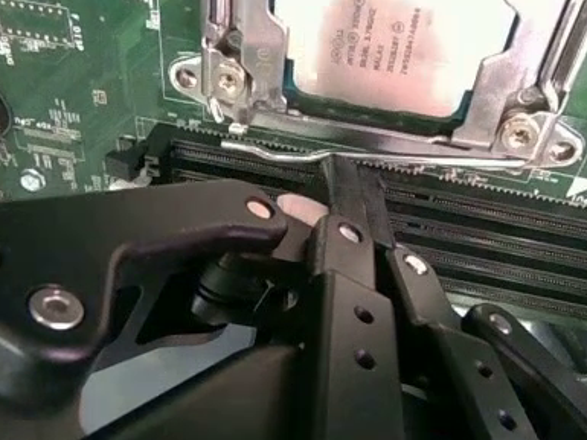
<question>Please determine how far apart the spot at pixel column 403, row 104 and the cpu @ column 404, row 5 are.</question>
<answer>About 0.9 inches</answer>
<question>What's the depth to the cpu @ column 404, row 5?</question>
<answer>About 4.9 inches</answer>
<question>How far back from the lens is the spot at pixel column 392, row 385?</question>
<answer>About 3.2 inches</answer>
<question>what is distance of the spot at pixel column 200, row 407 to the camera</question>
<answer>About 2.9 inches</answer>
